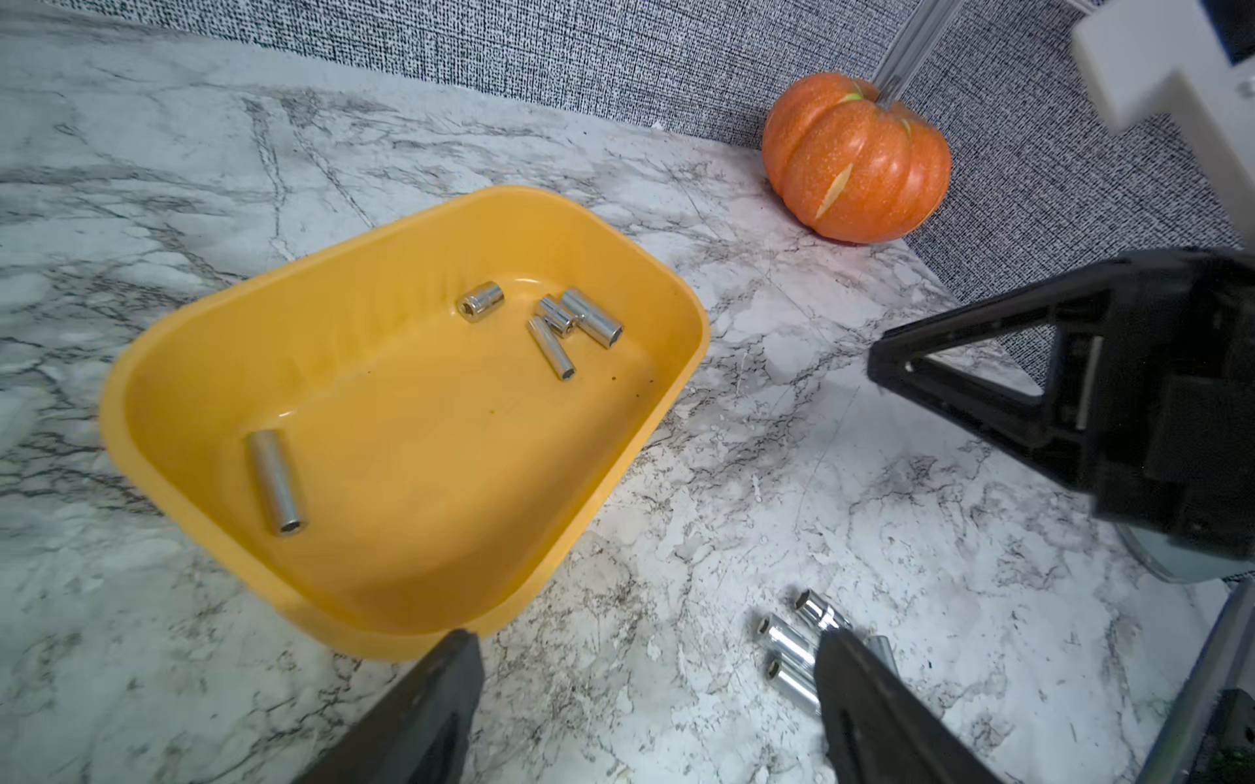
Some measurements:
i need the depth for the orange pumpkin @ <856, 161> 442 millimeters.
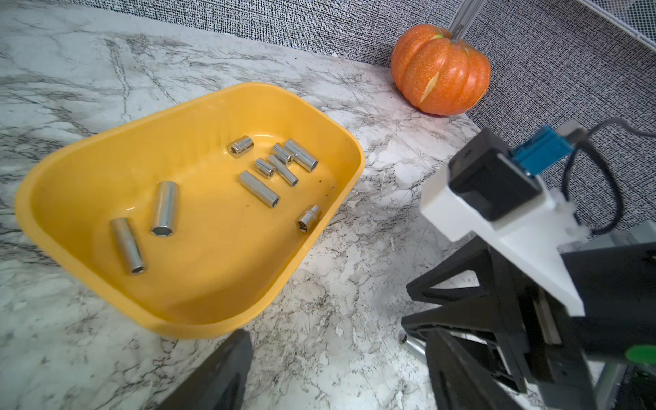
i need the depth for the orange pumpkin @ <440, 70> 438 millimeters.
